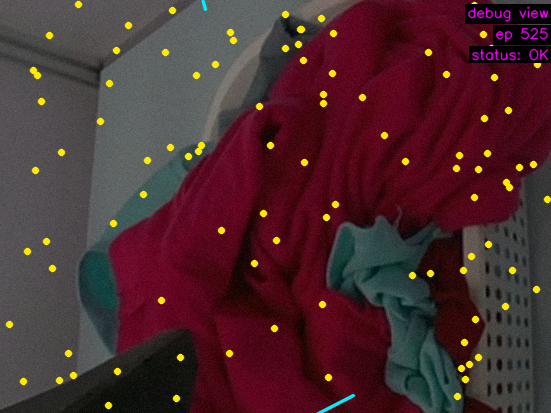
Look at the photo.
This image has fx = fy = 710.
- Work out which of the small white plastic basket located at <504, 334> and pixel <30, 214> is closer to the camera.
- the small white plastic basket located at <504, 334>
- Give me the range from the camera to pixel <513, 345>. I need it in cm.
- 33.8 centimetres
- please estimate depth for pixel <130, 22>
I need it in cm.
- 88.1 centimetres
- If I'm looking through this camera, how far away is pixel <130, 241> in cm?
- 37.9 centimetres
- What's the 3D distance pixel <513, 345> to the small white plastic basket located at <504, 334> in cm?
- 1.2 centimetres
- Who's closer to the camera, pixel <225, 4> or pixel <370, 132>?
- pixel <370, 132>
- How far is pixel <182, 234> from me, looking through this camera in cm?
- 32.2 centimetres
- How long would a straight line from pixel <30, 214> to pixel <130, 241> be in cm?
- 58.4 centimetres
